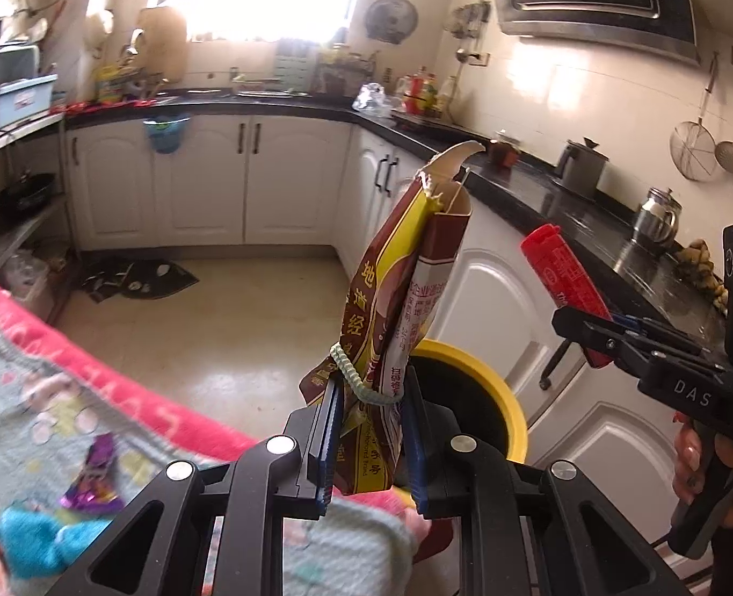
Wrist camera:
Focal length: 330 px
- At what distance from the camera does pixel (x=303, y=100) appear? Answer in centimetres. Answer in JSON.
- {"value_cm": 127.5}
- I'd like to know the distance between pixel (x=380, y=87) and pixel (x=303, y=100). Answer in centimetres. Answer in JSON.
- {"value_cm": 34.8}
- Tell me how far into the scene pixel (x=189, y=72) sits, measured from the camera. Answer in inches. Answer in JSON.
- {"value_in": 49.9}
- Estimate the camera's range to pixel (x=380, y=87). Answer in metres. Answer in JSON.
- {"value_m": 1.253}
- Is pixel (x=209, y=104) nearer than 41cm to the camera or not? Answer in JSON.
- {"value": false}
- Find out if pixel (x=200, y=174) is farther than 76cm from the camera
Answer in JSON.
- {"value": true}
